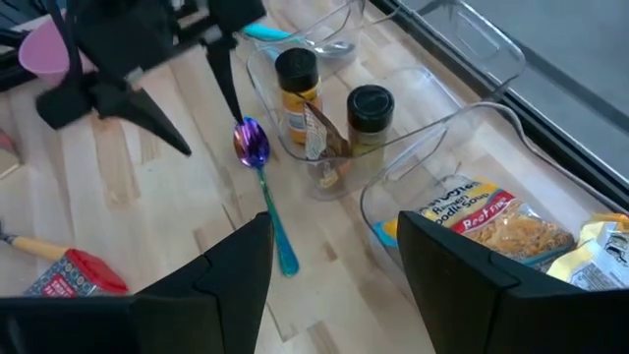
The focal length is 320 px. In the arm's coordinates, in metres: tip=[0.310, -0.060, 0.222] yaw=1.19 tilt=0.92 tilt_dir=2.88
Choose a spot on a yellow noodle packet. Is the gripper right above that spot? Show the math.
Yellow noodle packet: pixel (479, 221)
Spot straight below the gripper: (362, 319)
Error right in the picture ~ 0.107 m
Error up in the picture ~ 0.067 m
Picture right, in the arm's axes = (cos(yaw), sin(yaw)) = (cos(1.19), sin(1.19)) = (0.372, 0.928)
Picture up, in the arm's axes = (-sin(yaw), cos(yaw)) = (-0.928, 0.372)
Move = error right * picture right + error up * picture up = 0.107 * (0.372, 0.928) + 0.067 * (-0.928, 0.372) = (-0.022, 0.124) m
Target = tip + move = (0.310, -0.060) + (-0.022, 0.124) = (0.288, 0.064) m
Distance to move = sqrt((-0.022)**2 + 0.124**2) = 0.126 m
Lined up (within 0.02 m)? 0.126 >= 0.02, so no
